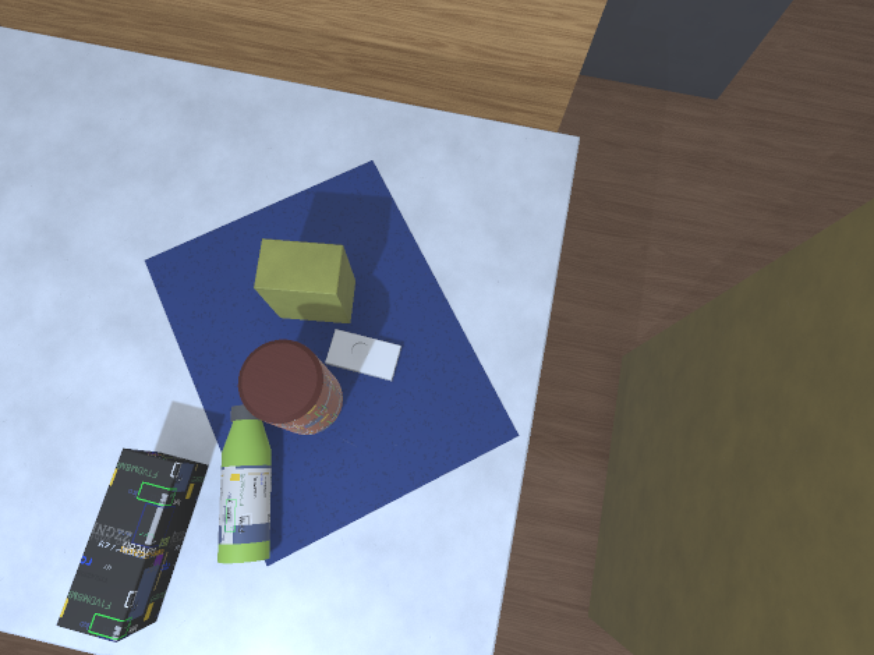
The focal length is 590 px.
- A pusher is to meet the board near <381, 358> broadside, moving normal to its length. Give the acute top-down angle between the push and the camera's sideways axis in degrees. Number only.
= 80
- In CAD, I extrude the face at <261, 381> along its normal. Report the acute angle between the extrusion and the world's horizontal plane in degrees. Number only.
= 90
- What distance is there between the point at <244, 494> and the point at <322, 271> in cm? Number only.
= 20.3
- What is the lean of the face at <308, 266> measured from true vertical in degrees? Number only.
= 90
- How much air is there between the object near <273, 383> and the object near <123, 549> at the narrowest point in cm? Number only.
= 7.6
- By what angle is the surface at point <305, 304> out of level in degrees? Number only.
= 90
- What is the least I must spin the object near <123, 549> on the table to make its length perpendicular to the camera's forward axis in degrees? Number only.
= 76
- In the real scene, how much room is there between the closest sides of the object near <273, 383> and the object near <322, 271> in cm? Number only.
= 4.7
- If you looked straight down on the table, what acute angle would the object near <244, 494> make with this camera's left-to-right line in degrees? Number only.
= 87
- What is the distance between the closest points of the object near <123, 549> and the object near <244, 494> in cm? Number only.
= 2.0
